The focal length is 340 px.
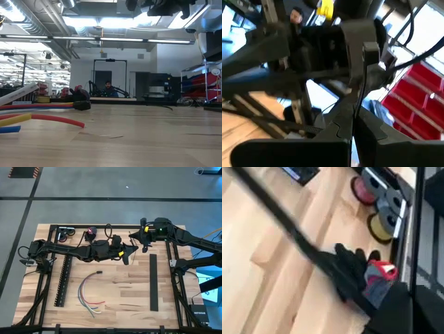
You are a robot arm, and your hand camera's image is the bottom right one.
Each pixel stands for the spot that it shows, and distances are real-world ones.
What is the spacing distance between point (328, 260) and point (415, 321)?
16.48 inches

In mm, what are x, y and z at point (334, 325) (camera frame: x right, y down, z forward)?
(3, 106, 488)

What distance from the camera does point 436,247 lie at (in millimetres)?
2726

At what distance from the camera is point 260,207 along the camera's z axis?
0.499m

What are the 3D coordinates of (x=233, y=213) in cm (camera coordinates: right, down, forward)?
(-12.8, -4.9, 46.7)

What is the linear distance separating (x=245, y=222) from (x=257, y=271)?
0.231 ft

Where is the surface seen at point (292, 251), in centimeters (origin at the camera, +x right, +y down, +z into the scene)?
(-5.6, 0.1, 50.0)

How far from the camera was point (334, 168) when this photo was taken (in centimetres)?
65.3

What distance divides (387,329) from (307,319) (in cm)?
40.2

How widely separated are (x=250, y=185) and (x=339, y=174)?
207 mm

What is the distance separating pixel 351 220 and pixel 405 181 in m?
0.230

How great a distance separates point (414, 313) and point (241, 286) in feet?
1.207

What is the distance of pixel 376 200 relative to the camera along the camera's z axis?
673 millimetres

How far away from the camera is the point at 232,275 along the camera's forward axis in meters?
0.426

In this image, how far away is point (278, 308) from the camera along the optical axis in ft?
1.460

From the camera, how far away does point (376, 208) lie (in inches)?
26.91

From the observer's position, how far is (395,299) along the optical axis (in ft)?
0.296

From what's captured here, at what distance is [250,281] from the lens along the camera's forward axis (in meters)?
0.438
